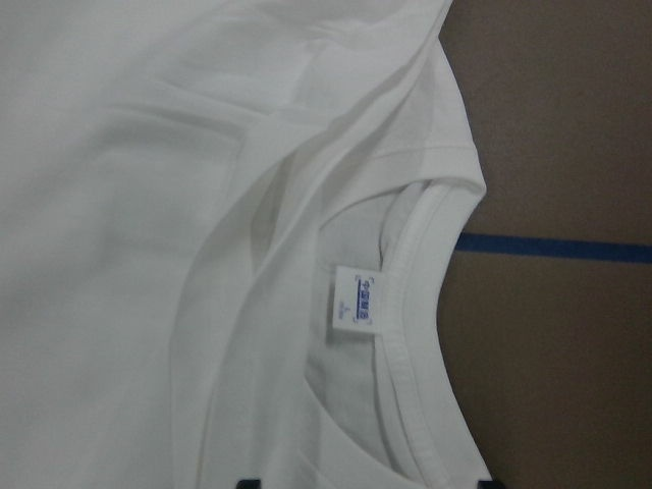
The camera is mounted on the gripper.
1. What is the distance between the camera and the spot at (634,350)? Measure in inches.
8.9 inches
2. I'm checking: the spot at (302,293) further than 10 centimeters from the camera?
Yep
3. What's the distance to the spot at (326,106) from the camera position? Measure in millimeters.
264 millimeters
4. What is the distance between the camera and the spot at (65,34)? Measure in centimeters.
29.4 centimeters
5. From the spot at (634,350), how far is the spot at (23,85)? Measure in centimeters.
36.2 centimeters
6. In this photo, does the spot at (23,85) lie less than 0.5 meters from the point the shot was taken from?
Yep
